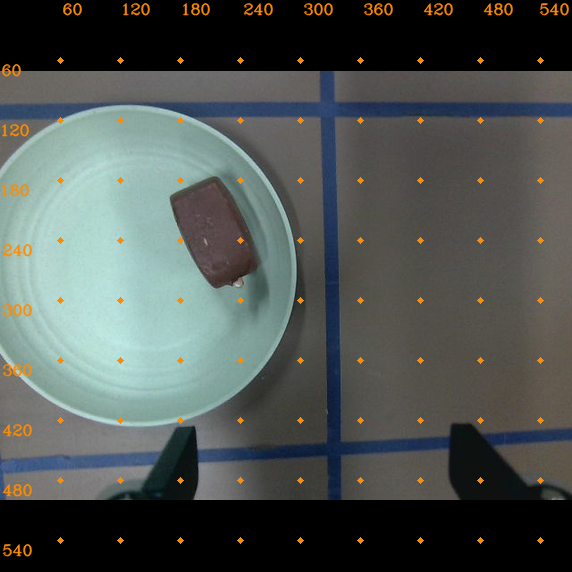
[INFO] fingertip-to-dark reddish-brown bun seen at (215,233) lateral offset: 5 cm to the left
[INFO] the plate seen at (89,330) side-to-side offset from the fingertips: 15 cm to the left
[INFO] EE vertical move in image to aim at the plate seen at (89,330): up
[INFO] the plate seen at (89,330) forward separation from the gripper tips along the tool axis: 12 cm
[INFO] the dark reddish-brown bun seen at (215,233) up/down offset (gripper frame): 8 cm up
